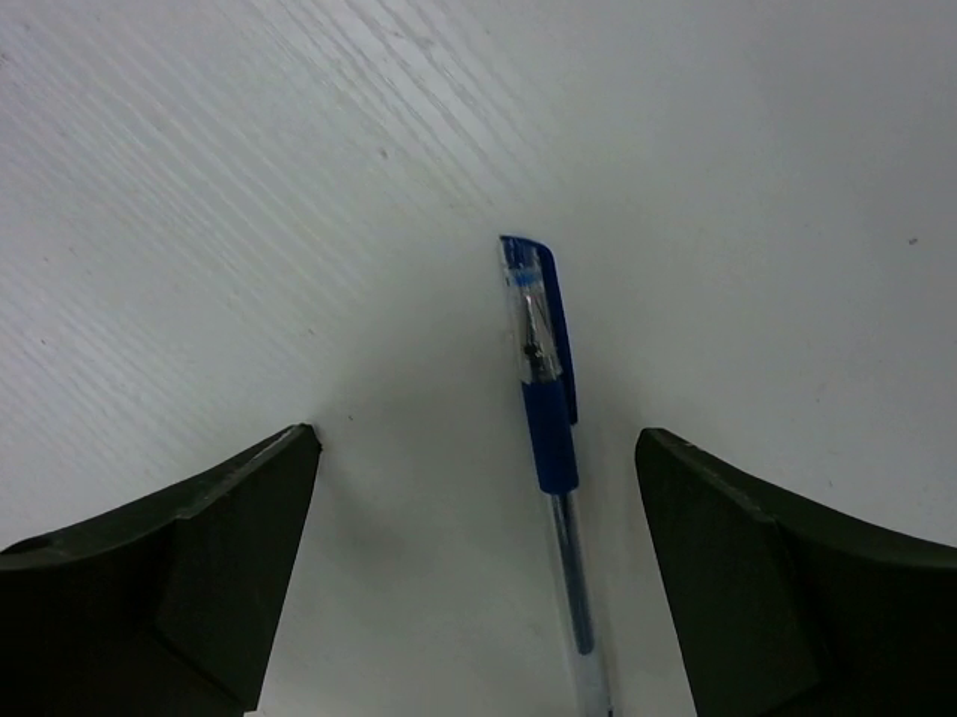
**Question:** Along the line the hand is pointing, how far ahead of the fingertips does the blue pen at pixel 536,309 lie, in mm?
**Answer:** The blue pen at pixel 536,309 is 22 mm ahead.

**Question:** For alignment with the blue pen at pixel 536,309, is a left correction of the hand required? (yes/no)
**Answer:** no

